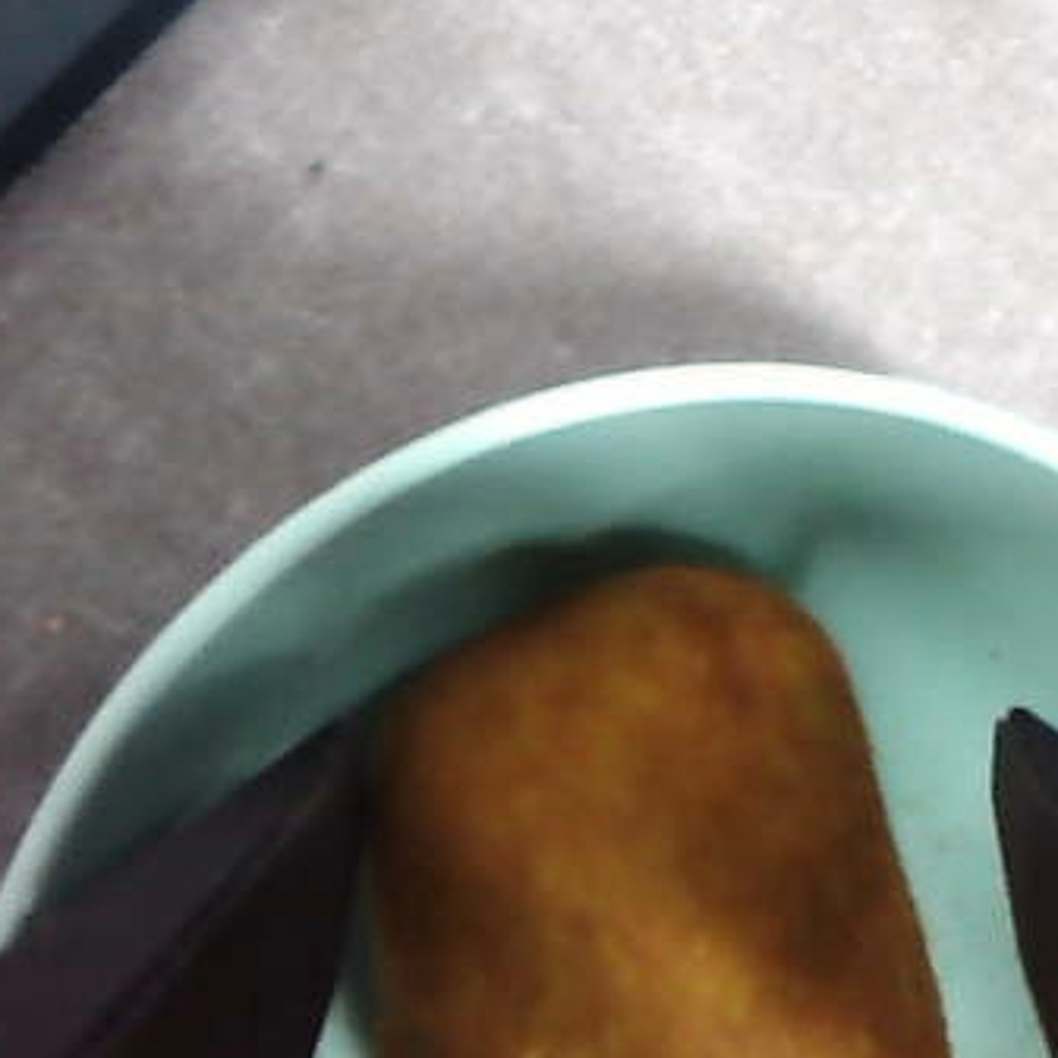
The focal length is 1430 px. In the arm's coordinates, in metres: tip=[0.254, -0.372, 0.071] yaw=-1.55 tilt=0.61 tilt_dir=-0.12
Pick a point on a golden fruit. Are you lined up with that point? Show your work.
Golden fruit: at (650, 889)
Where the gripper would land if it went straight down: (696, 758)
Offset right in the picture ~ -0.004 m
Offset up in the picture ~ -0.011 m
Picture right, in the arm's axes = (cos(yaw), sin(yaw)) = (cos(-1.55), sin(-1.55)) = (0.021, -1.000)
Picture up, in the arm's axes = (-sin(yaw), cos(yaw)) = (1.000, 0.021)
Move = offset right * picture right + offset up * picture up = -0.004 * (0.021, -1.000) + (-0.011) * (1.000, 0.021) = (-0.011, 0.004) m
Goal = tip + move = (0.254, -0.372) + (-0.011, 0.004) = (0.243, -0.368) m
Distance to move = sqrt((-0.011)**2 + 0.004**2) = 0.012 m
Lined up (within 0.02 m)? 0.012 < 0.02, so yes
